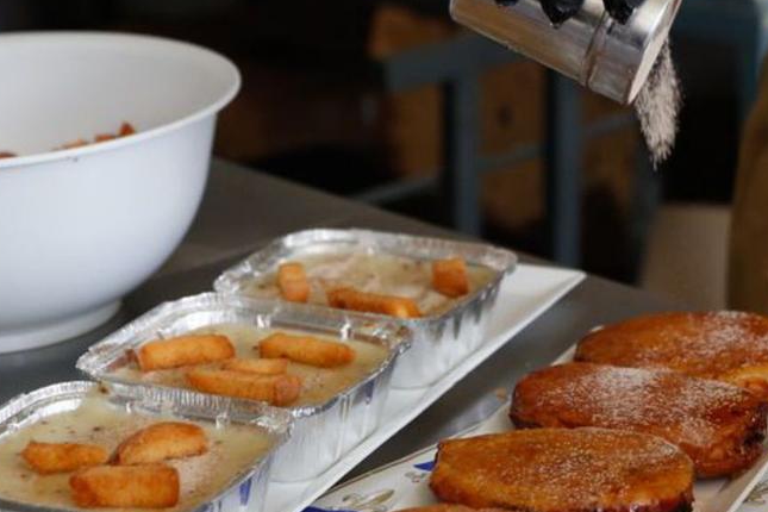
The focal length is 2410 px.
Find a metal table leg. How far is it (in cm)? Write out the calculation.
Position in the image: (564, 170)
Opposite edges: (562, 76), (568, 264)
Size in pixels = √((568 − 562)² + (264 − 76)²) = 188 px
True size ≈ 19.7 cm
Depth = focal length × true size / size in pixels = 2410 × 19.7 / 188 = 252.5 cm
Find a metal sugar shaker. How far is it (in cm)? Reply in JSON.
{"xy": [578, 36], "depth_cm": 113.7}
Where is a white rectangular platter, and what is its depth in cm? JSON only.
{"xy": [292, 499], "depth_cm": 109.7}
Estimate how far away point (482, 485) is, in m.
1.068
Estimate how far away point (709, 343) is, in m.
1.198
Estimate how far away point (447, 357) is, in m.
1.229
